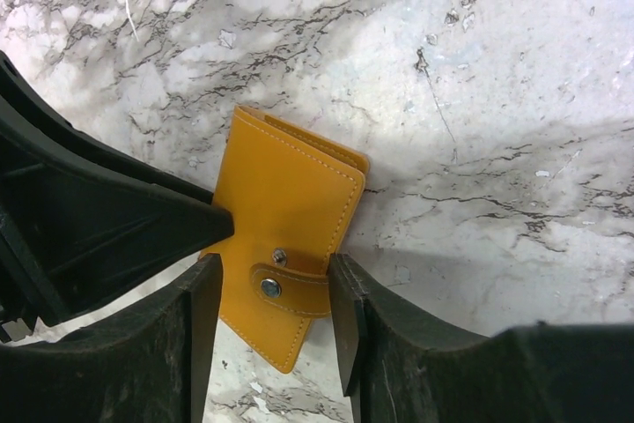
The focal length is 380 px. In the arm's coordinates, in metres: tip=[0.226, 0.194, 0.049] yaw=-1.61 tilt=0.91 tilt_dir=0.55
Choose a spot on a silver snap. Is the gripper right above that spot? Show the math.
Silver snap: at (270, 286)
Spot straight below the gripper: (301, 251)
Gap right in the picture ≈ -0.013 m
Gap up in the picture ≈ -0.017 m
Picture right, in the arm's axes = (cos(yaw), sin(yaw)) = (cos(-1.61), sin(-1.61)) = (-0.039, -0.999)
Picture up, in the arm's axes = (-sin(yaw), cos(yaw)) = (0.999, -0.039)
Move = gap right × picture right + gap up × picture up = -0.013 × (-0.039, -0.999) + (-0.017) × (0.999, -0.039) = (-0.016, 0.014) m
Goal = tip + move = (0.226, 0.194) + (-0.016, 0.014) = (0.210, 0.208) m
Distance to move = √((-0.016)² + 0.014²) = 0.021 m
Lined up (within 0.02 m)? 0.021 ≥ 0.02, so no
